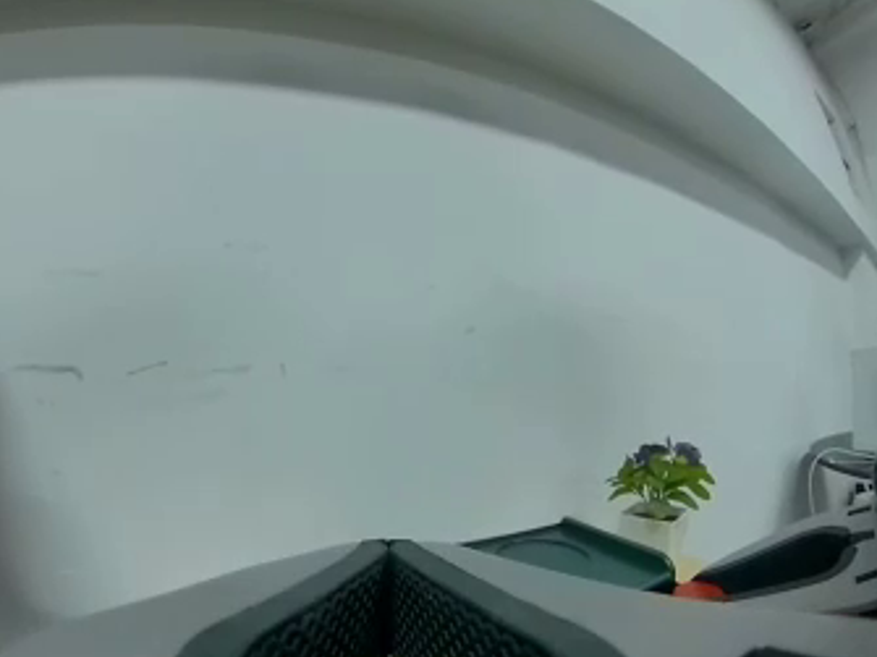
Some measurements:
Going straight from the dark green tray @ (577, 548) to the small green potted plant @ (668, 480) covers 15.3 centimetres.
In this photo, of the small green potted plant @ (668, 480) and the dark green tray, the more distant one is the small green potted plant.
